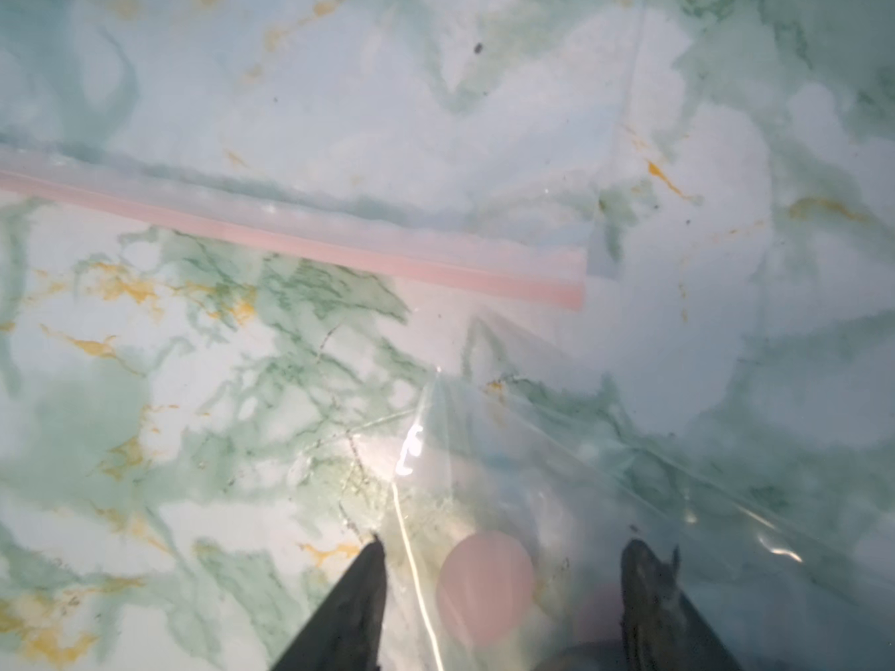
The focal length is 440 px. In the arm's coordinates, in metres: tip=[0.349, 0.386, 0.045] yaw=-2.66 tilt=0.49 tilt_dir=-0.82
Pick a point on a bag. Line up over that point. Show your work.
Bag: at (683, 523)
Going straight down, the gripper lands at: (510, 504)
Offset right in the image ≈ 0.046 m
Offset up in the image ≈ -0.002 m
Image right, in the arm's axes = (cos(yaw), sin(yaw)) = (cos(-2.66), sin(-2.66)) = (-0.886, -0.463)
Image up, in the arm's axes = (-sin(yaw), cos(yaw)) = (0.463, -0.886)
Move = offset right × image right + offset up × image up = 0.046 × (-0.886, -0.463) + (-0.002) × (0.463, -0.886) = (-0.042, -0.020) m
Goal = tip + move = (0.349, 0.386) + (-0.042, -0.020) = (0.307, 0.366) m
Length of the move = √((-0.042)² + (-0.020)²) = 0.047 m
Lined up to begin with (within 0.02 m)? 0.047 ≥ 0.02, so no
